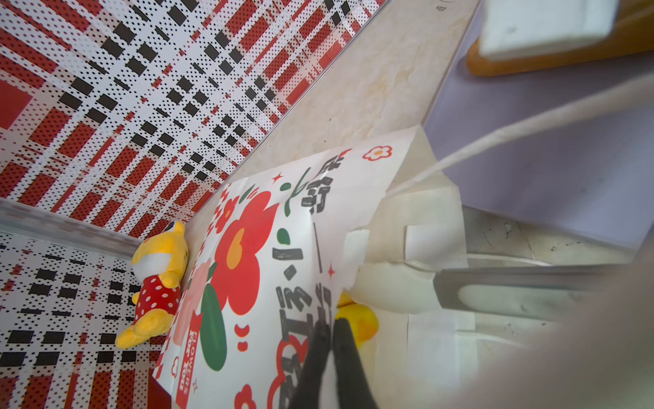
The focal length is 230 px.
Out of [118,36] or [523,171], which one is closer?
[523,171]

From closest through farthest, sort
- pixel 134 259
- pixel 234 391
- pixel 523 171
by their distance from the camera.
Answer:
pixel 234 391
pixel 523 171
pixel 134 259

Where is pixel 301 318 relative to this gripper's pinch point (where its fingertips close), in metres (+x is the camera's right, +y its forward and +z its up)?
(-0.015, 0.025, -0.005)

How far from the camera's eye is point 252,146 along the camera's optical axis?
23.33 inches

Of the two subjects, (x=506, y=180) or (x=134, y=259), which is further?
(x=134, y=259)

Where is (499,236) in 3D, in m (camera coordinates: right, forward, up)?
(0.161, 0.221, -0.030)

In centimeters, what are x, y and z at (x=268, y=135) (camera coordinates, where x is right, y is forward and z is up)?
(-14.7, 53.4, 14.7)

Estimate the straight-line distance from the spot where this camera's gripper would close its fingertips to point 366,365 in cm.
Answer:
16.6

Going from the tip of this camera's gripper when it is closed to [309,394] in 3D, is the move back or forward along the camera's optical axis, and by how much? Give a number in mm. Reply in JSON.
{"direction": "back", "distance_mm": 37}

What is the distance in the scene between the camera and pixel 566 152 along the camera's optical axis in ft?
0.713

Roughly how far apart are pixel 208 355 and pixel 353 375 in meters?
0.138

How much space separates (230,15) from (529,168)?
1.744 ft

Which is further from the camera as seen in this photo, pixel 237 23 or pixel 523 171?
pixel 237 23

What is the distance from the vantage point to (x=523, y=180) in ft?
0.744

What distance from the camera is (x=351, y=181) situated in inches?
5.29

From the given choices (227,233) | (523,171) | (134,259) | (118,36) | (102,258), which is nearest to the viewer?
(227,233)

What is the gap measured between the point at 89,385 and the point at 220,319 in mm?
394

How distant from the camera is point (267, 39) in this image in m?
0.486

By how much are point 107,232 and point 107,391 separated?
0.297 metres

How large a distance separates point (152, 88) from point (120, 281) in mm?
381

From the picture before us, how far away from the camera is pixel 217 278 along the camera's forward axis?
0.573 feet

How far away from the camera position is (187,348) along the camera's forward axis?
0.573 ft

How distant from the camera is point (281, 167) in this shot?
0.209 metres

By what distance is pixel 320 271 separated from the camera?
0.385ft

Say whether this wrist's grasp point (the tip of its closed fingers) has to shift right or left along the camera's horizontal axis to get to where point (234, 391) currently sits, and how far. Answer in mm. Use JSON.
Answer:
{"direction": "left", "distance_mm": 56}

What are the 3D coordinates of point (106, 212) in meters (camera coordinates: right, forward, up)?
(-0.488, 0.493, -0.020)

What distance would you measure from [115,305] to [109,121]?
0.329 m
